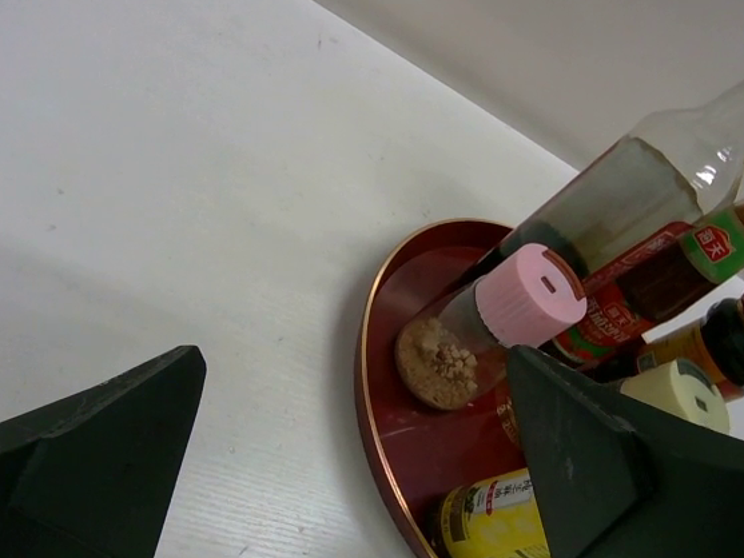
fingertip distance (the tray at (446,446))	18 centimeters
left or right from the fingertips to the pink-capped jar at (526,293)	right
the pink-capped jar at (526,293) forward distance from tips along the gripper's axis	8 centimeters
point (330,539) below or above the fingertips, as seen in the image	below
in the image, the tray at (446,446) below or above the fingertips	below
